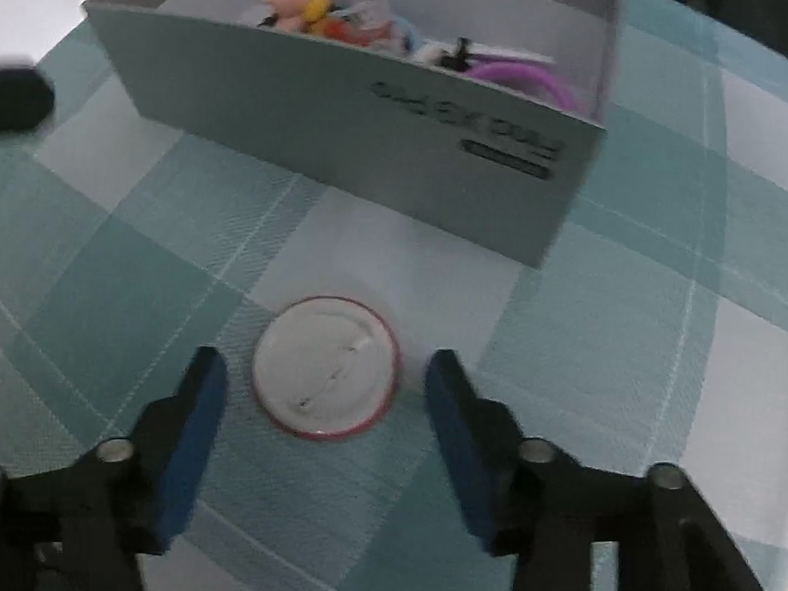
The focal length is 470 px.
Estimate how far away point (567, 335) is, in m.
0.125
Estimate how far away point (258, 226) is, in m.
0.160
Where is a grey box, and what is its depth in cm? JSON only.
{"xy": [481, 162], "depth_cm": 11.3}
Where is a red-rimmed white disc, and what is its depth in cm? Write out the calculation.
Location: (326, 360)
Edges: (253, 363), (397, 372)
Apparent span = √((397 - 253)² + (372 - 363)²) = 144 px
True span ≈ 4.1 cm
Depth = focal length · true span / apparent span = 470 · 4.1 / 144 = 13.4 cm
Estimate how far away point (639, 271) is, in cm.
13.0
